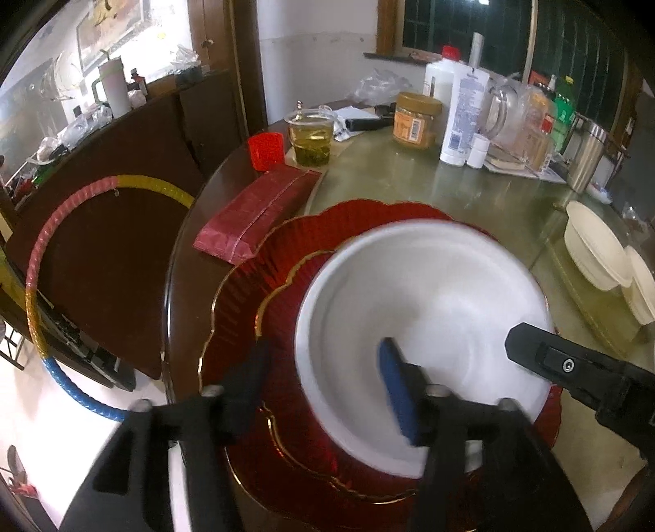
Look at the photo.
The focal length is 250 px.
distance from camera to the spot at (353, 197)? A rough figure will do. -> Approximately 29 centimetres.
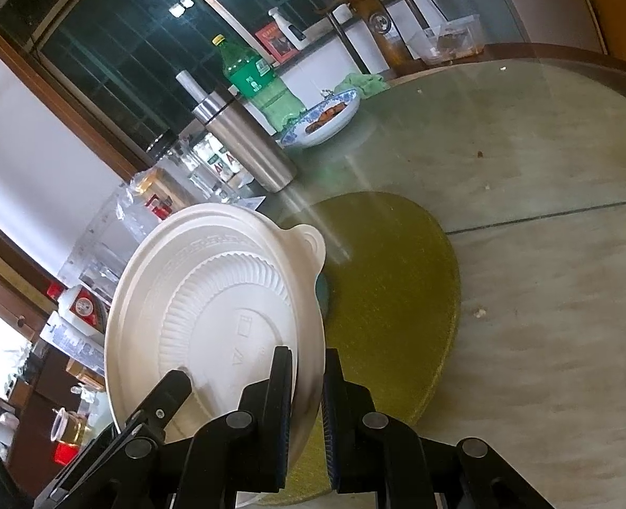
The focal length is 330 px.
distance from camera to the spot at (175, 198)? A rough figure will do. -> Approximately 48 centimetres.
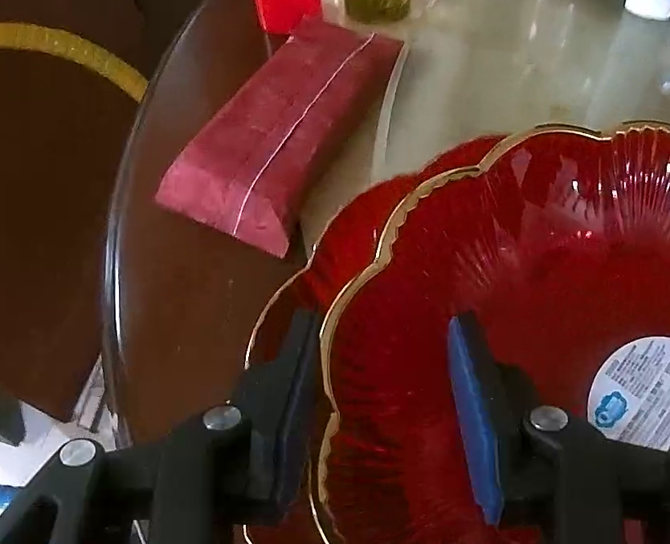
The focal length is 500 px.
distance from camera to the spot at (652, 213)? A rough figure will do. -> Approximately 13 centimetres.
